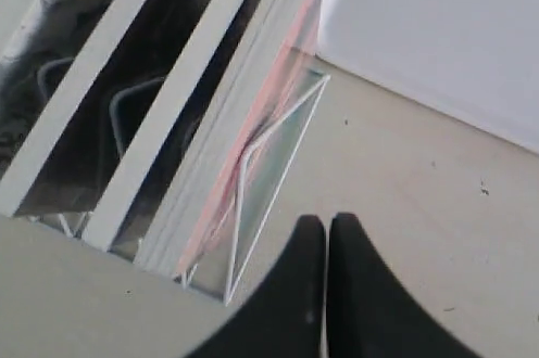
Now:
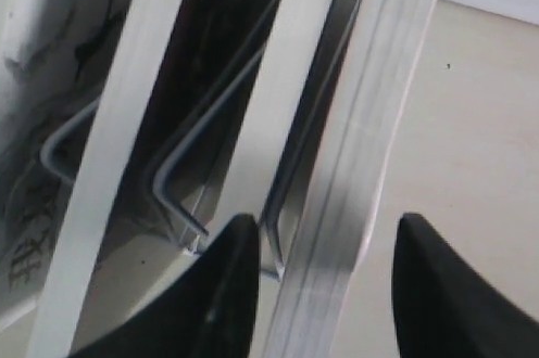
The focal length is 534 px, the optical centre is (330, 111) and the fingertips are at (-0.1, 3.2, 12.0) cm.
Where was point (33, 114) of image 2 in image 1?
[42, 42]
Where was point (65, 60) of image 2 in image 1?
[71, 17]
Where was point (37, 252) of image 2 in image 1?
[10, 148]
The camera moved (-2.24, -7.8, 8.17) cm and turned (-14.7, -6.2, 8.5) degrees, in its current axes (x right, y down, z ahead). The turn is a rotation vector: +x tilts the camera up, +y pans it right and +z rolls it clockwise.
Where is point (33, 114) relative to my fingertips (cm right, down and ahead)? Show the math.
Same point in image 1: (42, 42)
Lens distortion: small
With the camera's turn undone = (42, 42) rotated by (14.7, 6.2, -8.5) degrees = (82, -56)
Disparity in y = -56 − 114 = -170 px
Pixels from centre = -56 − 111 = -167 px
Depth = (focal length × move down − pixels from centre × move ahead) / disparity = (534 × (-7.8) − (-167) × 8.17) / (-170) = (-4165.2 − (-1364.39)) / (-170) = -2800.81 / (-170) = 16.5 cm
Right of the camera = (x − centre x) × depth / focal length = (33 − 330) × 16.5 / 534 = -9.2 cm
Down from the camera = (y − centre y) × depth / focal length = (114 − 111) × 16.5 / 534 = 0.1 cm
From the fingertips = (right, down, depth) − fingertips = (-9.2, 0.1, 16.5) − (-0.1, 3.2, 12.0) = (-9.1, -3.1, 4.5) cm
Between the fingers? no
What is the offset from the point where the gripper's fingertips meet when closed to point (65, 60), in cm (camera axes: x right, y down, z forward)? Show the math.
Same point in image 1: (71, 17)
Lens distortion: small
With the camera's turn undone = (71, 17) rotated by (14.7, 6.2, -8.5) degrees = (102, -88)
Disparity in y = -88 − 60 = -148 px
Pixels from centre = -88 − 111 = -199 px
Depth = (focal length × move down − pixels from centre × move ahead) / disparity = (534 × (-7.8) − (-199) × 8.17) / (-148) = (-4165.2 − (-1625.83)) / (-148) = -2539.37 / (-148) = 17.2 cm
Right of the camera = (x − centre x) × depth / focal length = (65 − 330) × 17.2 / 534 = -8.5 cm
Down from the camera = (y − centre y) × depth / focal length = (60 − 111) × 17.2 / 534 = -1.6 cm
From the fingertips = (right, down, depth) − fingertips = (-8.5, -1.6, 17.2) − (-0.1, 3.2, 12.0) = (-8.4, -4.8, 5.2) cm
Between the fingers? no
